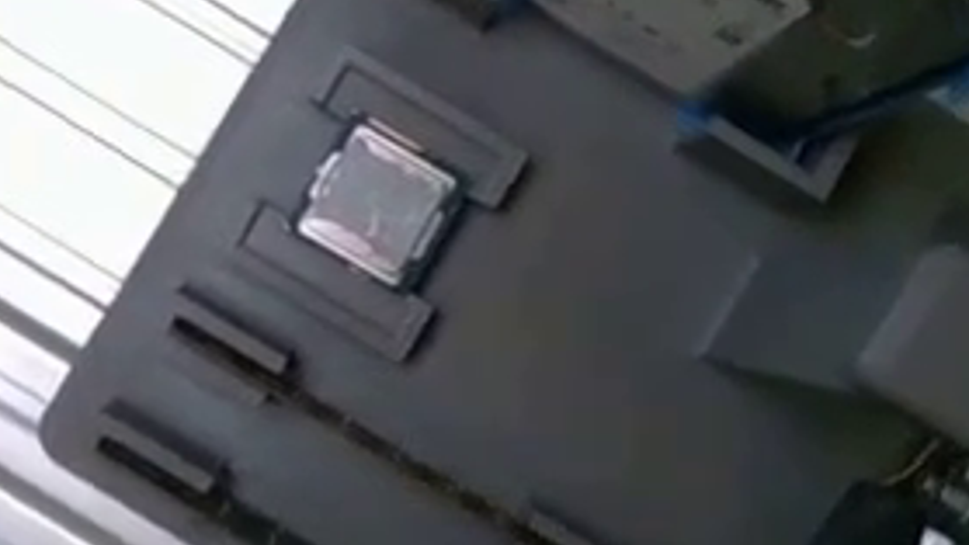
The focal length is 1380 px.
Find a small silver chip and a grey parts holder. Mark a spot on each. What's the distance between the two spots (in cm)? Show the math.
Small silver chip: pixel (380, 199), depth ≈ 35.7 cm
Grey parts holder: pixel (401, 366), depth ≈ 36.9 cm
Difference across the image ≈ 4.4 cm
Depth difference = 36.9 - 35.7 = 1.2 cm
Straight-line distance = √(difference across the image² + depth difference²) = √(4.4² + 1.2²) = 4.6 cm
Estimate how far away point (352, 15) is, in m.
0.366
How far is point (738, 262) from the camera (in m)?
0.368
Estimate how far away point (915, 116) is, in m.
0.368
